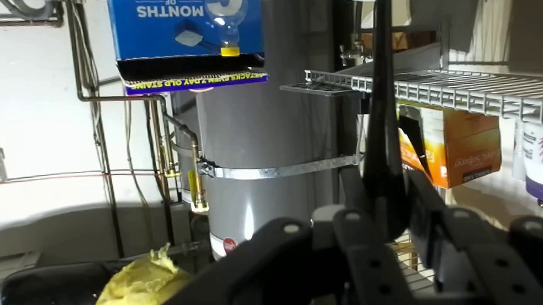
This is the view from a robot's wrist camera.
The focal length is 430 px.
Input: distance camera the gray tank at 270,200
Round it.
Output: Roughly 142 centimetres from the viewpoint.
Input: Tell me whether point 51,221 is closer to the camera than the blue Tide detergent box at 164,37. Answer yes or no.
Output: no
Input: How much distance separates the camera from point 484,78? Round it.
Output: About 81 centimetres.
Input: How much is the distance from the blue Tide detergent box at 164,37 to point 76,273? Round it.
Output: Looks like 141 centimetres.
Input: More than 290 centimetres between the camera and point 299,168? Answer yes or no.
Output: no
